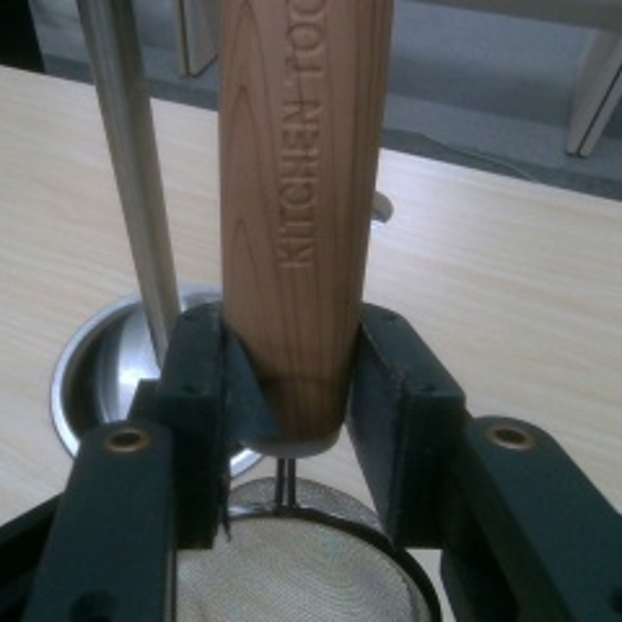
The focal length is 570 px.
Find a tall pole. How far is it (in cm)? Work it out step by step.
Position in the image: (130, 167)
Edges: (119, 185), (159, 177)
Apparent size = sqrt((159 - 119)^2 + (185 - 177)^2) = 41 px
Physical size ≈ 1.8 cm
Distance = focal length * physical size / apparent size = 570 * 1.8 / 41 = 25.0 cm
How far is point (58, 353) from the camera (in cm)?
36.0
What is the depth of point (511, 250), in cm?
40.5
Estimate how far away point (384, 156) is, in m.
0.48
